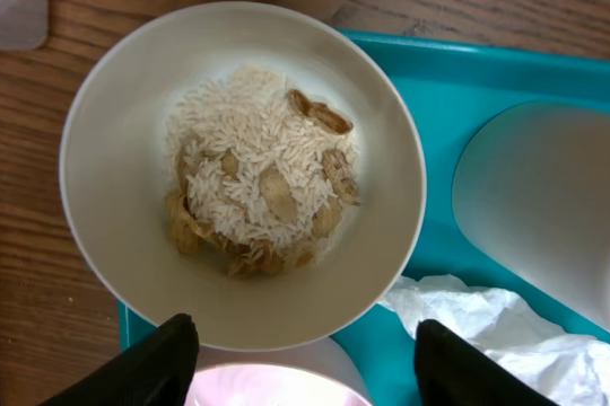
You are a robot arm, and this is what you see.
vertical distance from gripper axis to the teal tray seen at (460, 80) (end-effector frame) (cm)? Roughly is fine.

up: 5 centimeters

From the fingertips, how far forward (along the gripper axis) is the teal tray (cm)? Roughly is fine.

approx. 9 centimeters

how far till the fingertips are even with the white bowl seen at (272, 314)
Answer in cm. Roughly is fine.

approx. 4 centimeters

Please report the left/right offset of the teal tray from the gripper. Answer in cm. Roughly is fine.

right: 6 centimeters

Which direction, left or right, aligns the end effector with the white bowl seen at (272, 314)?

left

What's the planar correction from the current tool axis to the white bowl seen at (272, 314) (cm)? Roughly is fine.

left: 1 centimeter, down: 4 centimeters

